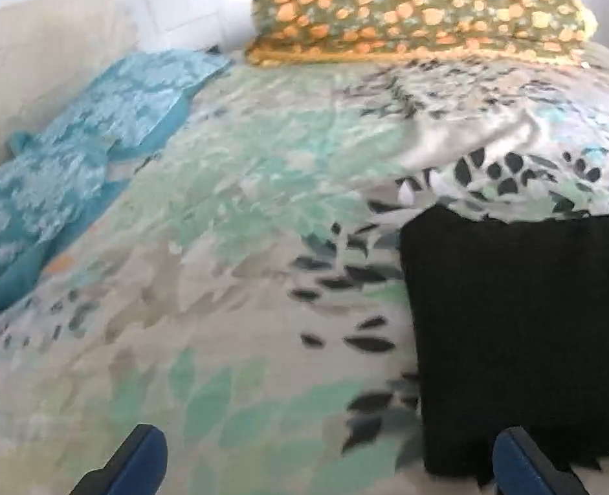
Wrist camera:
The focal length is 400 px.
<question>Estimate the camera's range to the leaf-print bedspread at (x=268, y=275).</question>
<answer>39 cm</answer>
<question>Does pixel (x=53, y=54) sit beyond the 58 cm mark from the camera?</question>
<answer>yes</answer>
<question>Give me the range from the camera to the black pants at (x=579, y=334).</question>
<answer>21 cm</answer>
<question>Estimate the depth separation of the orange-patterned pillow at (x=417, y=17) relative to the blue patterned pillow at (x=3, y=230).</question>
<answer>35 cm</answer>
